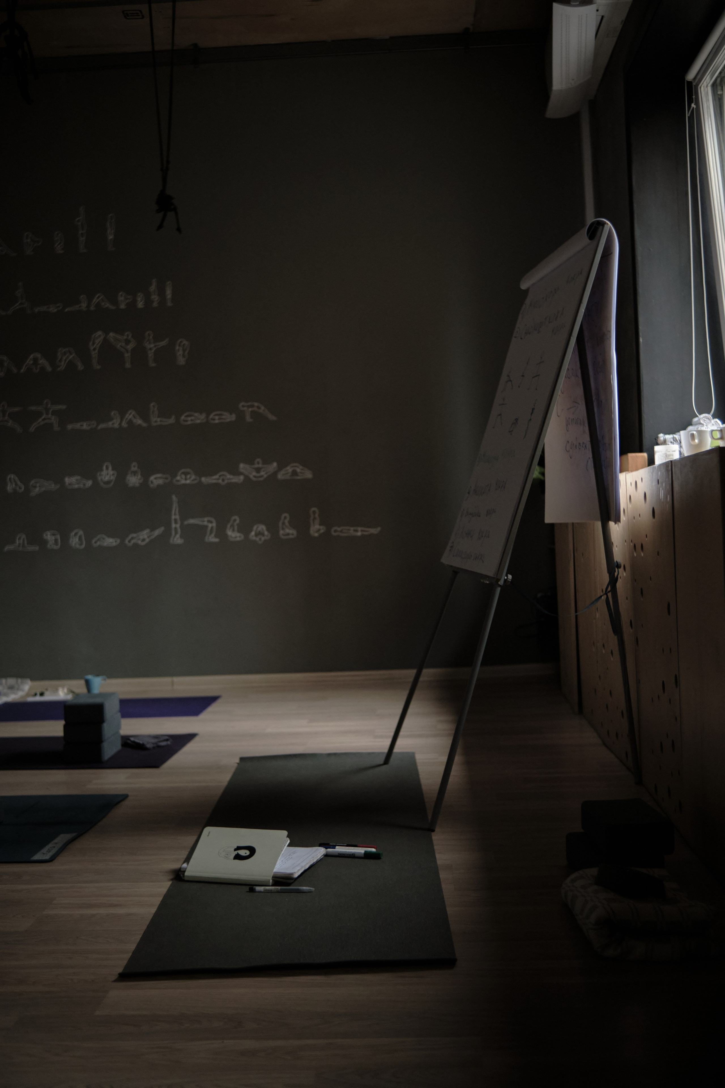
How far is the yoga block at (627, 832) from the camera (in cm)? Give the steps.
Edges: (583, 830), (673, 826)
Actual span ~ 20.6 cm
Span in the image = sqrt((673 - 583)**2 + (830 - 826)**2) = 90 px
Focal length ~ 1060 px
Distance from the camera = focal length * actual span / span in the image = 1060 * 20.6 / 90 = 242.6 cm
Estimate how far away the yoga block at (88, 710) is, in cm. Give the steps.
Edges: (63, 708), (119, 707)
Actual span ~ 20.6 cm
Span in the image = sqrt((119 - 63)**2 + (708 - 707)**2) = 56 px
Distance from the camera = focal length * actual span / span in the image = 1060 * 20.6 / 56 = 389.9 cm
